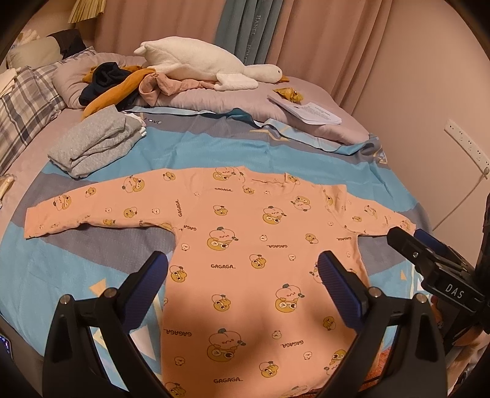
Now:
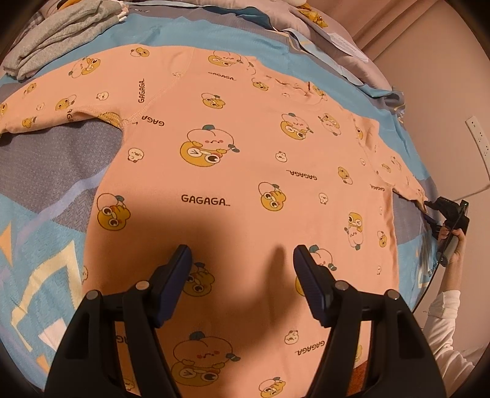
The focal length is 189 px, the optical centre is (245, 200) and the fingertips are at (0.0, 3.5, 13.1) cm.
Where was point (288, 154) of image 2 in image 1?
[268, 235]
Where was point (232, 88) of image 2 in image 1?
[231, 198]
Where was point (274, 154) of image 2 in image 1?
[259, 237]
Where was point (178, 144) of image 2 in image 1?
[205, 240]
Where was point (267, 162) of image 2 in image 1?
[254, 243]
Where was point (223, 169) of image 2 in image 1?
[230, 250]
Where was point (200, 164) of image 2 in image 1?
[218, 249]
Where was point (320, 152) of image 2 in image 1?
[291, 228]
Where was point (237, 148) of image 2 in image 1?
[237, 238]
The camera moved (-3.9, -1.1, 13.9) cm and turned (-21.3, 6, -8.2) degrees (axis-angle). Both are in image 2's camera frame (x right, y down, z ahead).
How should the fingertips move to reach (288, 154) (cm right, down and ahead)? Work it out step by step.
Match in image 1: (268, 235)
Lens distortion: too large to triangulate
Depth by eye ≈ 17.9 cm
Right of the camera ≈ 4.3 cm
Down from the camera ≈ -4.6 cm
Offset = (right, down, depth) - fingertips = (4.3, -4.6, 17.9) - (0.0, 3.5, 13.1) = (4.3, -8.1, 4.8) cm
Would the fingertips close on that exact spot? no
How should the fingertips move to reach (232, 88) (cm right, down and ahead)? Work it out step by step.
Match in image 1: (231, 198)
Lens distortion: too large to triangulate
Depth by eye ≈ 18.6 cm
Right of the camera ≈ -1.5 cm
Down from the camera ≈ -12.6 cm
Offset = (right, down, depth) - fingertips = (-1.5, -12.6, 18.6) - (0.0, 3.5, 13.1) = (-1.5, -16.1, 5.5) cm
Would the fingertips close on that exact spot? no
